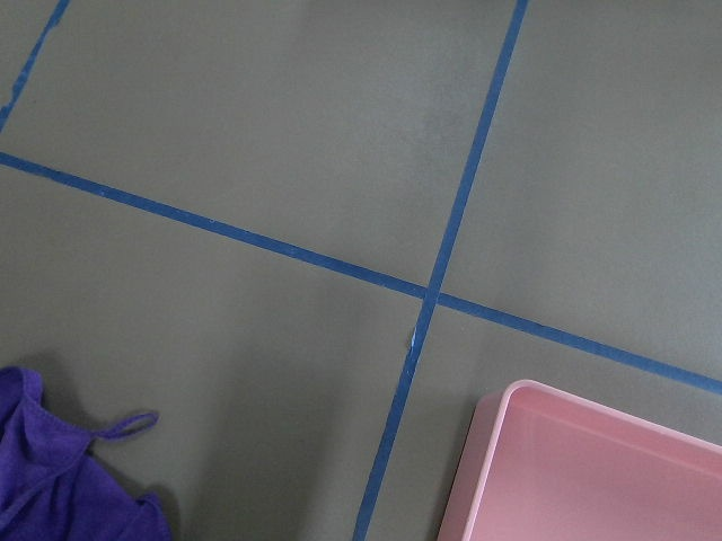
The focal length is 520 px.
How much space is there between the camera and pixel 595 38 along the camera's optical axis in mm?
475

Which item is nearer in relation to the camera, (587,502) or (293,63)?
(587,502)

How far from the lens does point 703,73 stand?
1.536 ft

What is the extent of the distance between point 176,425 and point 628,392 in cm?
35.2

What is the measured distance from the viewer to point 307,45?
472 millimetres

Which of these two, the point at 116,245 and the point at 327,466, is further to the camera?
the point at 116,245

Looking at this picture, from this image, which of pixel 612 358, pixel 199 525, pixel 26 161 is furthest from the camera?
pixel 26 161

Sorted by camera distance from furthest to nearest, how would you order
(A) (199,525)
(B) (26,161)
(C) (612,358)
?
(B) (26,161)
(C) (612,358)
(A) (199,525)

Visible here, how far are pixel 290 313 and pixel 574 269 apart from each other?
0.235 m

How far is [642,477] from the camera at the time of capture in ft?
1.287

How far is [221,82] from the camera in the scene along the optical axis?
1.519 feet

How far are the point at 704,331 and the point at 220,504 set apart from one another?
1.319 feet

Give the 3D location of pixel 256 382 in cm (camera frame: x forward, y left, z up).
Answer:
(40.8, 8.3, -8.9)

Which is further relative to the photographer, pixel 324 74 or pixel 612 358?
pixel 324 74

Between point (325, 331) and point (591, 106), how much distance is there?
0.306 m

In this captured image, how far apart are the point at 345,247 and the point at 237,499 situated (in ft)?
0.691

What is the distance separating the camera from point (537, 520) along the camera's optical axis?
385mm

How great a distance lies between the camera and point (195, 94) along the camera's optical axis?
460 mm

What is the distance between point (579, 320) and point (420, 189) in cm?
16.8

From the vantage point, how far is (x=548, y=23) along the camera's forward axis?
47.8cm

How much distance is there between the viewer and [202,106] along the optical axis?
458mm

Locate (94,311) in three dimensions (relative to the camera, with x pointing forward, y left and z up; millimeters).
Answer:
(418, 215, -34)

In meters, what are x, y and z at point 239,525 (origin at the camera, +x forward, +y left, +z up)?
(0.385, 0.091, -0.190)
